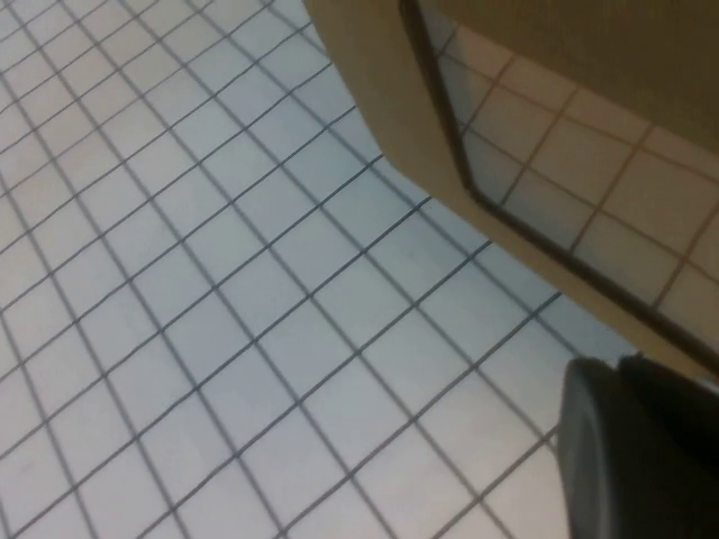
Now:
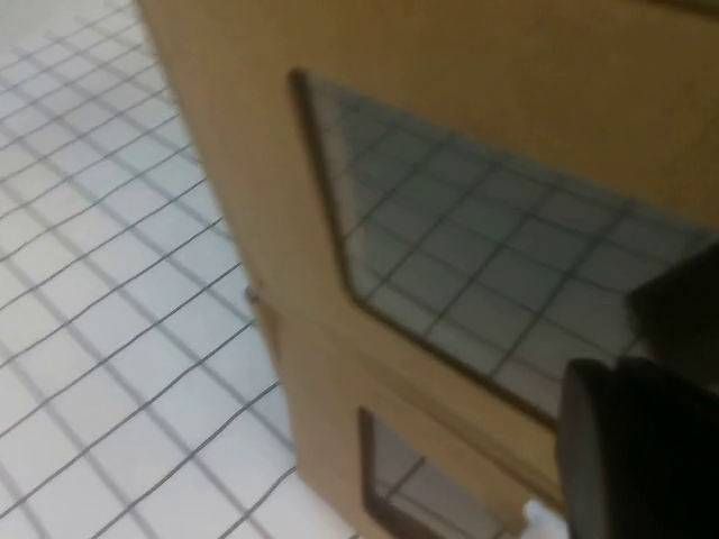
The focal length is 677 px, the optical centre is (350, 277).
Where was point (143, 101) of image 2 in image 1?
out of view
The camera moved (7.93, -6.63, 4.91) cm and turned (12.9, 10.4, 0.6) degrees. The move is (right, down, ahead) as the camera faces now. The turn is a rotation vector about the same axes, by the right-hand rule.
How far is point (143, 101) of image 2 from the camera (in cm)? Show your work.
Match in image 1: out of view, so can't triangulate
Depth by eye: about 67.8 cm
